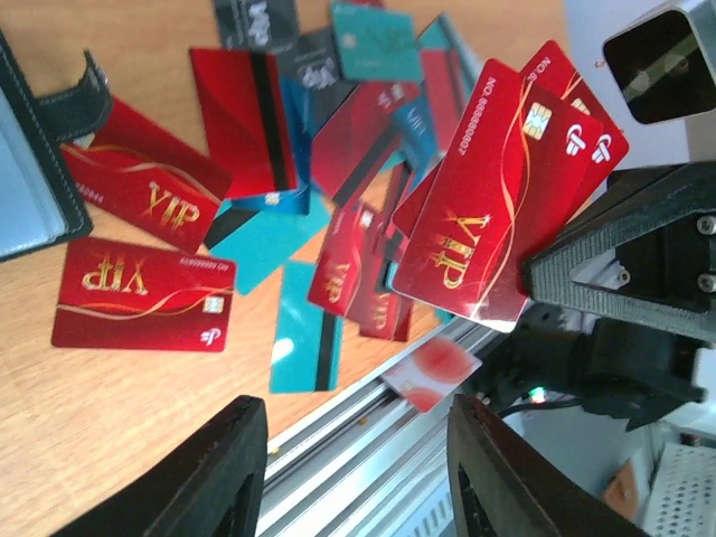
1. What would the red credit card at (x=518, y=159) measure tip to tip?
8.5 centimeters.
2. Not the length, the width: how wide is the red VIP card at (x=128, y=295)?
5.1 centimeters.
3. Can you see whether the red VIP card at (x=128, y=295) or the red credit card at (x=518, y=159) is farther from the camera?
The red VIP card.
